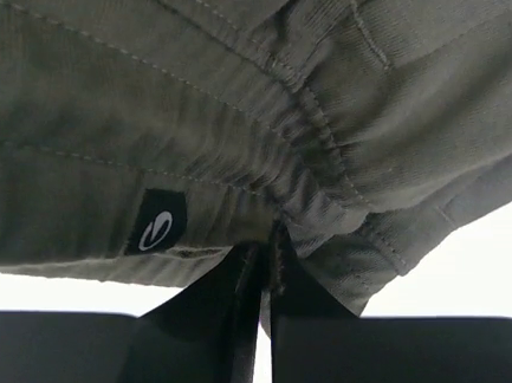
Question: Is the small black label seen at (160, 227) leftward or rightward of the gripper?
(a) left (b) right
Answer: a

